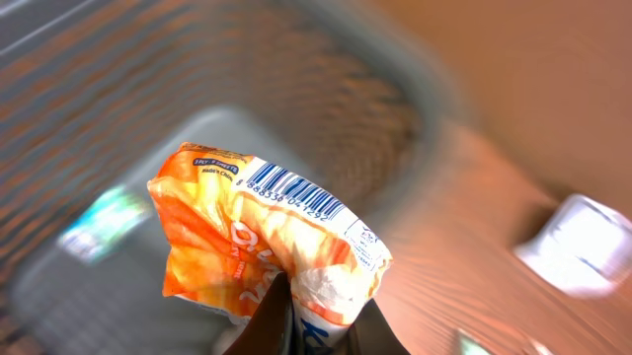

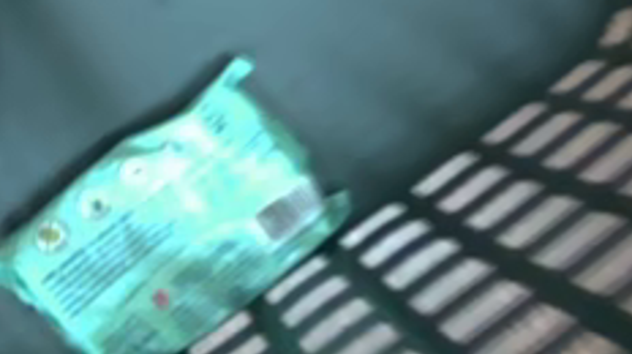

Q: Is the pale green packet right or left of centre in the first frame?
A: left
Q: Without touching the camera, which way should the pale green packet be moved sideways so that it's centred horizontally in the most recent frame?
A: right
